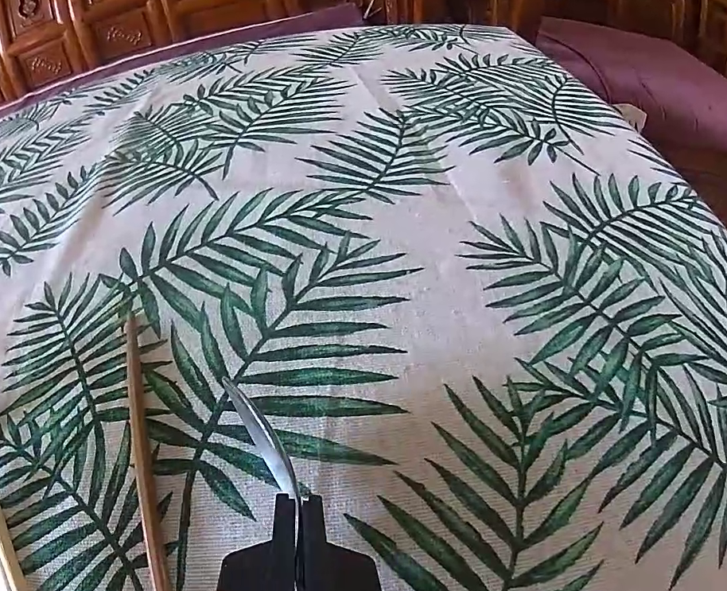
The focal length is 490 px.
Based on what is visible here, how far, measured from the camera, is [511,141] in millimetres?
269

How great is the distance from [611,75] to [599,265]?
577 millimetres

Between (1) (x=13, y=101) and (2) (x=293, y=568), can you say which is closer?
(2) (x=293, y=568)

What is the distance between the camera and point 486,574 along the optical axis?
0.111 metres

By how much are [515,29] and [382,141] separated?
0.429 metres

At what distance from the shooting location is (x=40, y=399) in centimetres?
15.7

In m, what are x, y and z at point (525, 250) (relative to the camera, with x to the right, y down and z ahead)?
(0.069, -0.021, 0.201)

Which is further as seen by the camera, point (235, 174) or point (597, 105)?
point (597, 105)

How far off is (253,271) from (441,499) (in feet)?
0.387

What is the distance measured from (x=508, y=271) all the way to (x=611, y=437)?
7.7cm

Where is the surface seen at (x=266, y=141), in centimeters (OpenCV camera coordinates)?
(-5.5, -9.4, 28.0)

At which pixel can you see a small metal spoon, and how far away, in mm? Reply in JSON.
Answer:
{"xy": [262, 437], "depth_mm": 143}

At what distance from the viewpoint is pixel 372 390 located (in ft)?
0.507

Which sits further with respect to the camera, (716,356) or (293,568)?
(716,356)

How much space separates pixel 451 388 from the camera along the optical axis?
0.505 ft

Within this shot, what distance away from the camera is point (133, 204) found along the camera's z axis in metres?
0.246

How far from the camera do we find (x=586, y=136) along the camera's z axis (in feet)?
0.920

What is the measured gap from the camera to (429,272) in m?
0.192
